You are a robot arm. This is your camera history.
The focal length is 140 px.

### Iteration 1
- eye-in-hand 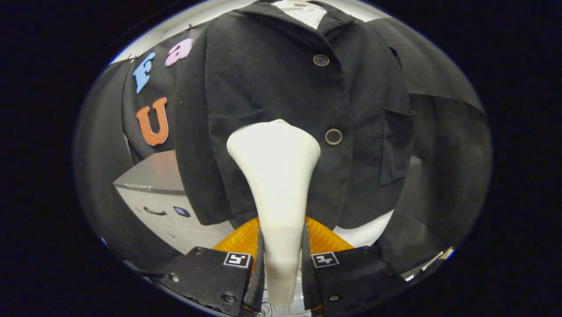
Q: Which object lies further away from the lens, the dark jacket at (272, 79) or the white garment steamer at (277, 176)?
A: The dark jacket.

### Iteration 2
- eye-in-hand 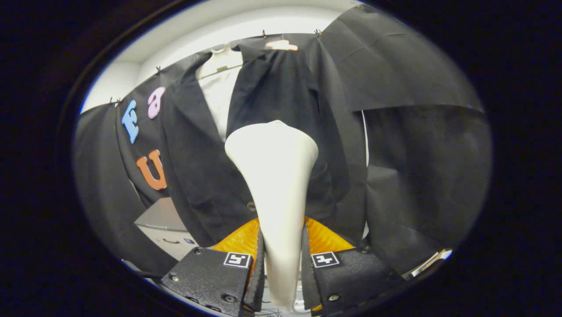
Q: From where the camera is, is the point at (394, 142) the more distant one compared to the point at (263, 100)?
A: Yes.
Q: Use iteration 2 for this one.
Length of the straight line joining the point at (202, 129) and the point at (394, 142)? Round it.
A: 0.79 metres.
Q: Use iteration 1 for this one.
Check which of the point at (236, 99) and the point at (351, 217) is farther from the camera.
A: The point at (351, 217).
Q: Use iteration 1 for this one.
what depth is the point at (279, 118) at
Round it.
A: 0.16 metres.
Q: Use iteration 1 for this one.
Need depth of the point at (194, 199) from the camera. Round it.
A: 0.17 metres.
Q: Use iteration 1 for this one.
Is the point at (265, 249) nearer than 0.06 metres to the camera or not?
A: No.
